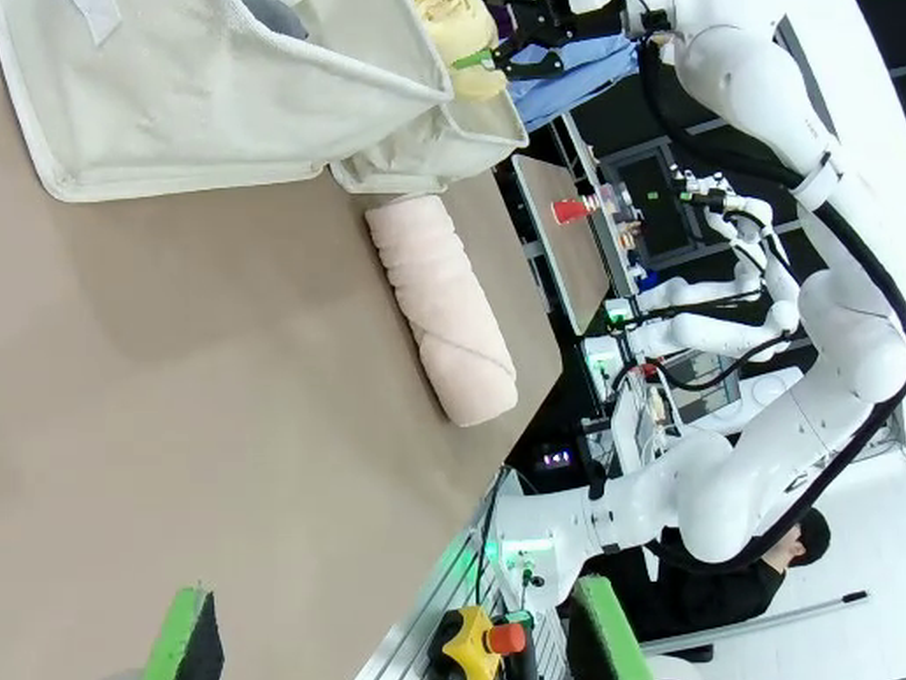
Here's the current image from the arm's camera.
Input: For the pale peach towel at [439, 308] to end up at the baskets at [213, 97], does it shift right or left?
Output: Left.
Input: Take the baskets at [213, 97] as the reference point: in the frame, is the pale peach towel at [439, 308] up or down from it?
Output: Down.
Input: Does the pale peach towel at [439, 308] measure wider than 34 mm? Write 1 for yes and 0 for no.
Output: 1
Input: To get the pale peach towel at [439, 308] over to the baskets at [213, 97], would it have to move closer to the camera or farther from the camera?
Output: Closer.
